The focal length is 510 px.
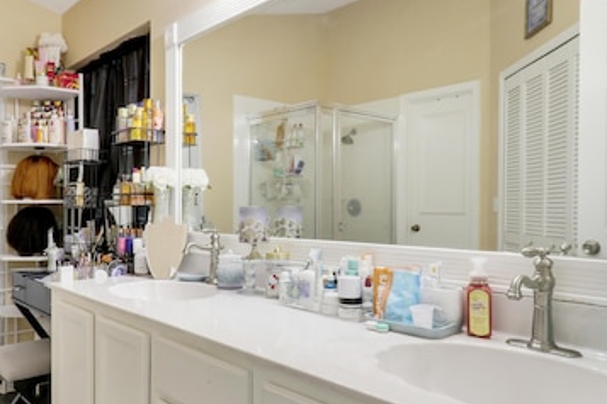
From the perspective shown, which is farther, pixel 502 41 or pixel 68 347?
pixel 68 347

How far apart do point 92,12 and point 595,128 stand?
2.94m

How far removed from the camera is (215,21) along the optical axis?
7.23ft

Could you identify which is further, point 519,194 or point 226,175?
point 226,175

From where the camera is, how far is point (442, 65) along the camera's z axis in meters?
1.51

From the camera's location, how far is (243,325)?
1.35m

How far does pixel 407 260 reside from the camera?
154 centimetres

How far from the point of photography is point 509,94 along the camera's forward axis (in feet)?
4.54

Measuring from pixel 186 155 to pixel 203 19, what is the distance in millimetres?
613

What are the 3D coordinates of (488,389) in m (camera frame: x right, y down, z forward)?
(0.41, 0.42, 1.18)

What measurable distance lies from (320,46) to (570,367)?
4.11ft

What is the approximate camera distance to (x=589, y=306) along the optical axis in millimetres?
1197

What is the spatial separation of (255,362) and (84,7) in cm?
299

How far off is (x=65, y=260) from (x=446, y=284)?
216 centimetres

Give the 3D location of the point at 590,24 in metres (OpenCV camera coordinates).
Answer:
(0.65, -0.41, 1.25)

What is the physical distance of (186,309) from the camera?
1522 millimetres

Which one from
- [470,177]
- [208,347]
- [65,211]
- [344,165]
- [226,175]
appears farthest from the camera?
[65,211]

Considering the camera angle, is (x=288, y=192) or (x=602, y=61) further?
(x=288, y=192)

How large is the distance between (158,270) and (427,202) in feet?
4.03

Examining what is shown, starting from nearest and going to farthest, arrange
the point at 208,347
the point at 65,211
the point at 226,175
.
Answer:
the point at 208,347
the point at 226,175
the point at 65,211

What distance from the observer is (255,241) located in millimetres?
1947

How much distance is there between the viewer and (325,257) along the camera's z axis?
1782 mm

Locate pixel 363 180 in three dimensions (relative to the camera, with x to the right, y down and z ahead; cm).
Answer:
(19, -7, 168)
